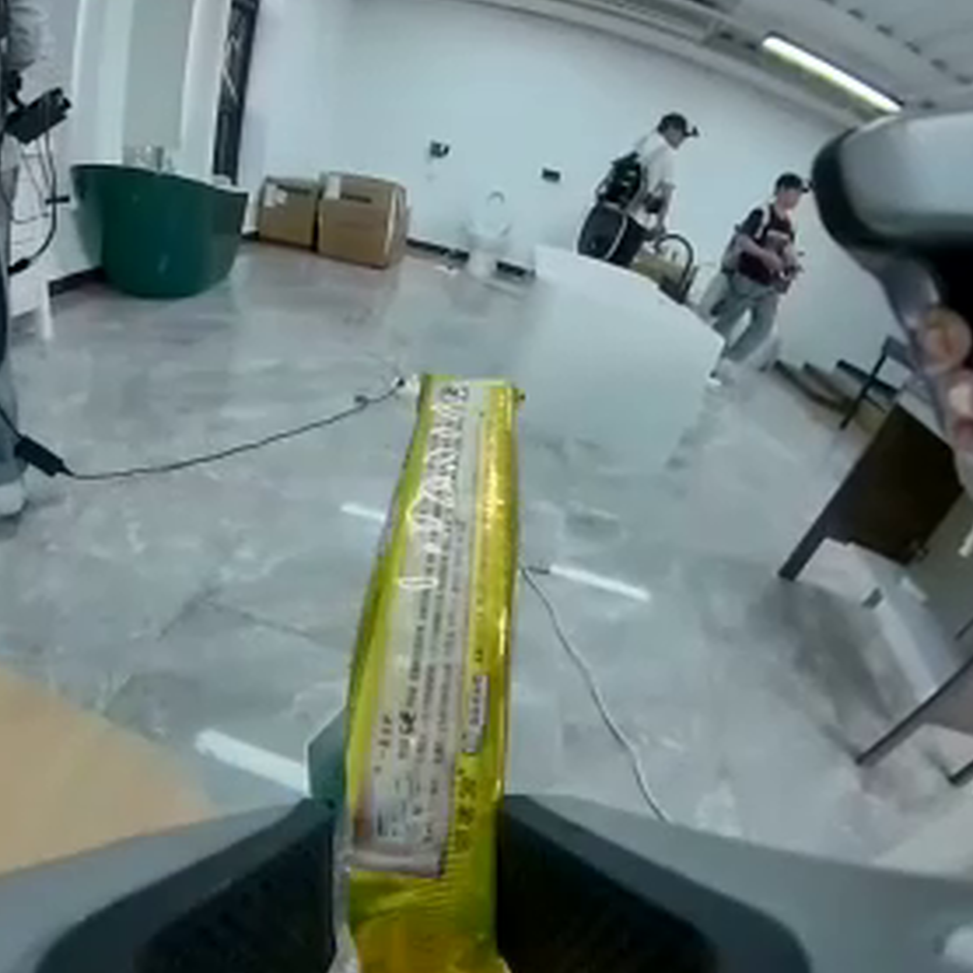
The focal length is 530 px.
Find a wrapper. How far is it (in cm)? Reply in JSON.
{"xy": [439, 708], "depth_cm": 11.3}
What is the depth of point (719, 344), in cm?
176.9
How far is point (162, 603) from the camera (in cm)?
103.8
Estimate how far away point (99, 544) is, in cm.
112.2
